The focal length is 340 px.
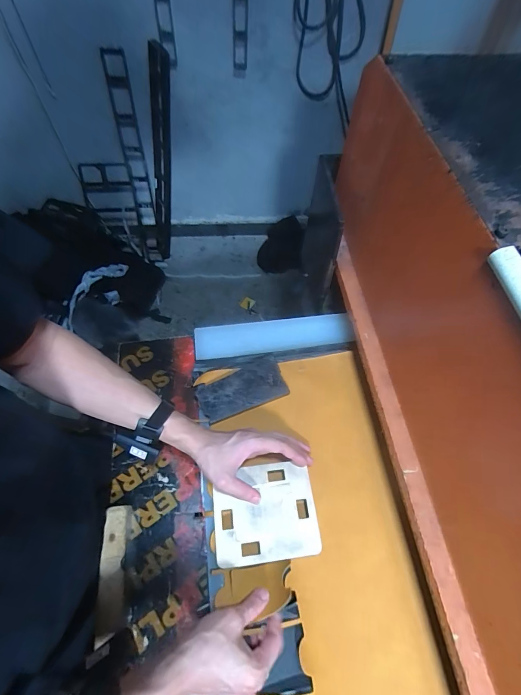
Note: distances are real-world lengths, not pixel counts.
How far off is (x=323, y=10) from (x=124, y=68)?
0.720 m

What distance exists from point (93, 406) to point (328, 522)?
0.378m

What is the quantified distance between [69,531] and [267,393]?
331 mm

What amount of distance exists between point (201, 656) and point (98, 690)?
0.322ft

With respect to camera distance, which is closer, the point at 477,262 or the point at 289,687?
the point at 477,262

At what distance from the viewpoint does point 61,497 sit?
356 millimetres

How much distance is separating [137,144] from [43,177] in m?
0.505

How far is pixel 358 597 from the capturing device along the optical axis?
47.1 centimetres

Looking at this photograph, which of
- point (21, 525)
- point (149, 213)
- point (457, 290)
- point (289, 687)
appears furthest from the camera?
point (149, 213)

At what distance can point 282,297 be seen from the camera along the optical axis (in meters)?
1.888

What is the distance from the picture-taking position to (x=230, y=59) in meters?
1.204

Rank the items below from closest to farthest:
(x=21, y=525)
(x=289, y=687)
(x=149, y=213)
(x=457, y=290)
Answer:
(x=21, y=525) → (x=457, y=290) → (x=289, y=687) → (x=149, y=213)

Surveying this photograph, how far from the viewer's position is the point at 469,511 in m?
0.369

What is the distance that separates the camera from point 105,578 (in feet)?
1.527

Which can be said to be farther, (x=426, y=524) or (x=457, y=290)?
(x=426, y=524)

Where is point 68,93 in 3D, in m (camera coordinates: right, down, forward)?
(-0.737, -0.974, 1.306)

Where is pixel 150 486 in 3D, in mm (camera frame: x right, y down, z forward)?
(-178, 225, 552)

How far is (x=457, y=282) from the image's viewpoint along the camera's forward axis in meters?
0.368

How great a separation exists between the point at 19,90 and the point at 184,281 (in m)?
0.965

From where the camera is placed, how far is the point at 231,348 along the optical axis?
657 millimetres

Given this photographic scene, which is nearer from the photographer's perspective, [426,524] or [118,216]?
[426,524]

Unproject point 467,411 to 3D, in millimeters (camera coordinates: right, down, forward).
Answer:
(234, 73, 385)

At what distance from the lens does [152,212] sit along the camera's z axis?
1.754 meters
